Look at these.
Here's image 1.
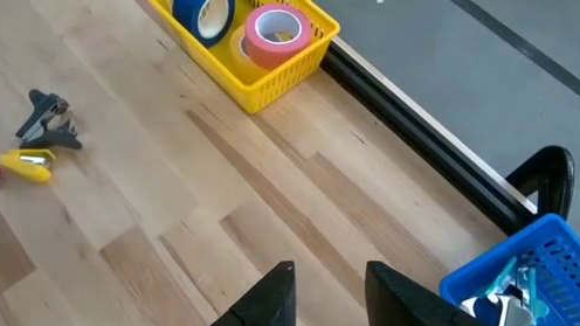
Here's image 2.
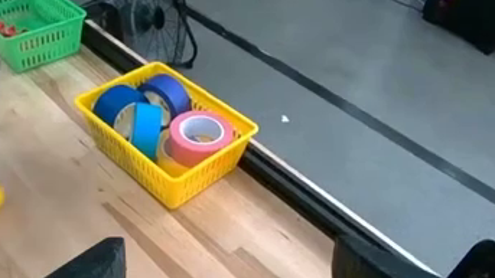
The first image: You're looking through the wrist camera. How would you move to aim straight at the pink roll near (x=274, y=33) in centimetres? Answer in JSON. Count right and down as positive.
{"right_cm": -3.4, "down_cm": -8.7}
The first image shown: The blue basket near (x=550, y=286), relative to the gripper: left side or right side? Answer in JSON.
{"result": "right"}
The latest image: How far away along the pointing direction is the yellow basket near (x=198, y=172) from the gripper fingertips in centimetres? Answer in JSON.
{"result_cm": 29.0}
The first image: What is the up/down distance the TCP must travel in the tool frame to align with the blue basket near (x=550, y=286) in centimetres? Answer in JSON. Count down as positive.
{"down_cm": 10.6}
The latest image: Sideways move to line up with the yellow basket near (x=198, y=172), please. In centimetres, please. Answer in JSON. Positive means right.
{"right_cm": -0.6}
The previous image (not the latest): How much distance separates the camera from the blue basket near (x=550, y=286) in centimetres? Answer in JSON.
{"result_cm": 29.8}
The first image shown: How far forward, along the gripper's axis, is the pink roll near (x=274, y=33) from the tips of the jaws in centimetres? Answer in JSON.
{"result_cm": 28.2}
